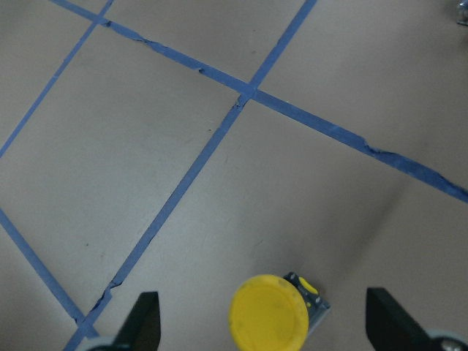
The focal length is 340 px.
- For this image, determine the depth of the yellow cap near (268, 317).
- Approximately 0.154 meters
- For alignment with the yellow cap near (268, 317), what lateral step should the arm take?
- 0.003 meters to the right
